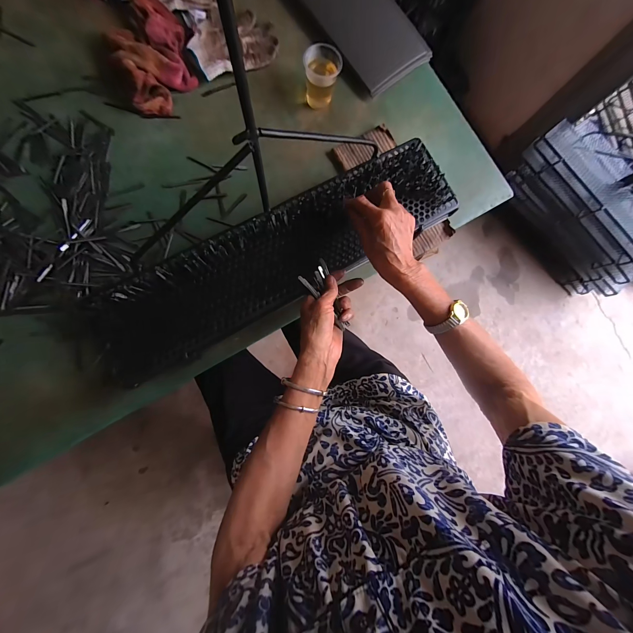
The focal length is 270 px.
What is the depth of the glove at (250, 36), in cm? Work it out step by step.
Edge pixels: (187, 46), (278, 46)
Real size ≈ 17.7 cm
Size in pixels = 278 - 187 = 91 px
Distance from the camera = focal length × real size / size in pixels = 270 × 17.7 / 91 = 52.5 cm
